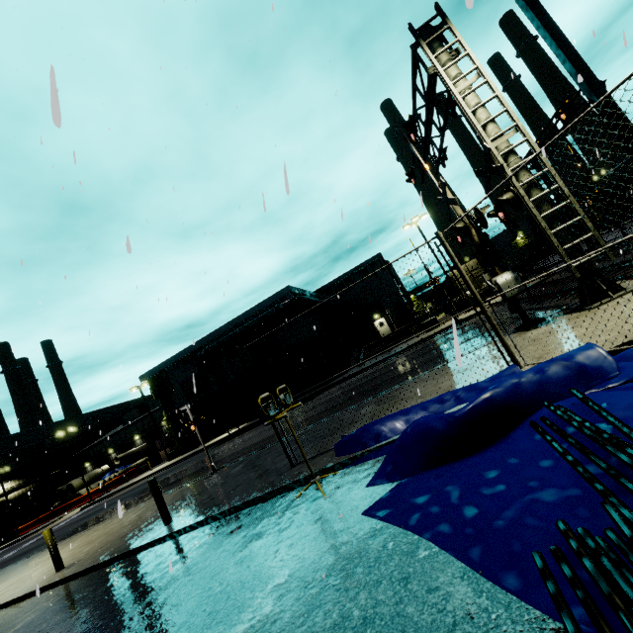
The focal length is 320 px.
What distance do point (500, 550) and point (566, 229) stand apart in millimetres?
8368

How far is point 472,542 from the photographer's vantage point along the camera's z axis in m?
2.60

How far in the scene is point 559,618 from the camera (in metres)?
1.77

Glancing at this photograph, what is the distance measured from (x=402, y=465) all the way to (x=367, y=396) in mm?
9335

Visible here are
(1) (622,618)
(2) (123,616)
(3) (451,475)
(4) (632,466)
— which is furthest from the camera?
(2) (123,616)

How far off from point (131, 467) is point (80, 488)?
706 centimetres

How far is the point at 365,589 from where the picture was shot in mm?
2770

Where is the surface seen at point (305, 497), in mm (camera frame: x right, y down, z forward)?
(-199, 3179, 5543)

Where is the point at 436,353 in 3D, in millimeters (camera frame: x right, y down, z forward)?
(5915, 1826, 15578)

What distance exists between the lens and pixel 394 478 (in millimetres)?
4387

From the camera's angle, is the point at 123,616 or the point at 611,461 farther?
the point at 123,616

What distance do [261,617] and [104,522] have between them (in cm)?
1563

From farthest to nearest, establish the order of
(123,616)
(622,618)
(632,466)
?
(123,616) → (632,466) → (622,618)

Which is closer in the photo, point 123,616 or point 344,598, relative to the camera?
point 344,598

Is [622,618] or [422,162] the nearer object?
[622,618]

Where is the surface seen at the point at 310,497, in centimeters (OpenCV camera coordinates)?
(-11, 312, 547)

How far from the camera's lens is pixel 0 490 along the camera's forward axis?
47.2m

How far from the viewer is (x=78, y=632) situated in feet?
15.9

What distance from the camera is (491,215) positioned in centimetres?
927

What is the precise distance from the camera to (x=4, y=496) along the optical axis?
46469 millimetres

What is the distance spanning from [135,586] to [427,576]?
18.6ft

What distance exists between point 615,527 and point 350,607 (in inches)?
81.8

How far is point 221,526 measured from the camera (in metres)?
6.30
